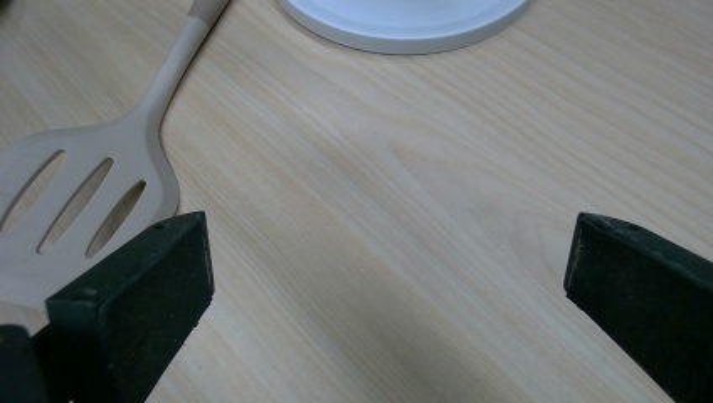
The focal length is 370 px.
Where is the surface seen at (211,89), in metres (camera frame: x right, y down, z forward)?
(-0.092, -0.071, 0.231)

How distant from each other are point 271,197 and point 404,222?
2.89 inches

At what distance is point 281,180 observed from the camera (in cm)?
20.5

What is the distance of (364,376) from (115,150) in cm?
17.4

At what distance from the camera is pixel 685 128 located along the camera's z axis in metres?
0.209

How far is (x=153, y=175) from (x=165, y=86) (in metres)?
0.063

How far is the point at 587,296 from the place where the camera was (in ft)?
0.282

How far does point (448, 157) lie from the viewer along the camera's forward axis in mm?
207

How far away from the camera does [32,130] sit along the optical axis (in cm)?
22.5

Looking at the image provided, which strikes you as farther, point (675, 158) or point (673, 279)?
point (675, 158)

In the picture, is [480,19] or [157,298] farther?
[480,19]

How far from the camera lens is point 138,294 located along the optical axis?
0.062 m

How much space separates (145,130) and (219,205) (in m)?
0.065

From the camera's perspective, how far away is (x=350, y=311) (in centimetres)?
17.6

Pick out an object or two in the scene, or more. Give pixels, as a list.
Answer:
- slotted spatula (76,202)

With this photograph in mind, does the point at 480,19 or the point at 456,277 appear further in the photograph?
the point at 480,19

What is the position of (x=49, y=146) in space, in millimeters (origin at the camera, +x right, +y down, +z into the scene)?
(-151, -27, 179)

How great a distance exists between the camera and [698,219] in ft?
0.617
